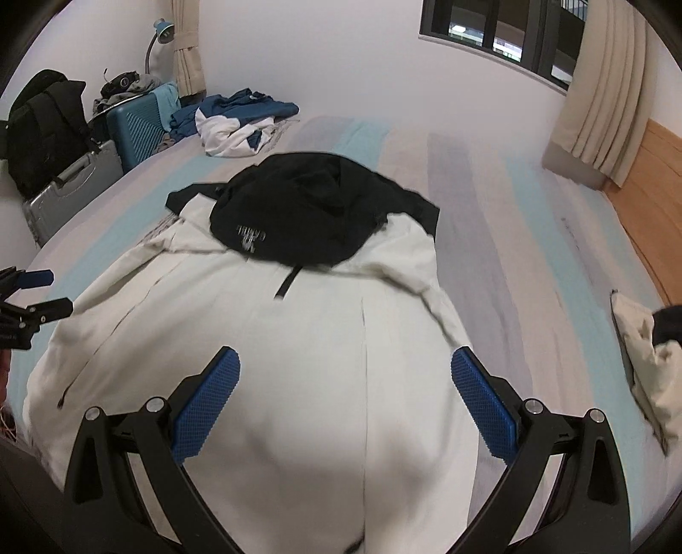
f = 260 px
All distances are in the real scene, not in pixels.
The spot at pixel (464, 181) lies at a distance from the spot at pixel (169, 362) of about 810 millimetres.
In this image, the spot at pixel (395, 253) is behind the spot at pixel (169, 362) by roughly 120 millimetres.
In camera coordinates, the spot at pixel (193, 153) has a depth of 705 millimetres.
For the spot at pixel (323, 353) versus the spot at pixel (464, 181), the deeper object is the spot at pixel (464, 181).
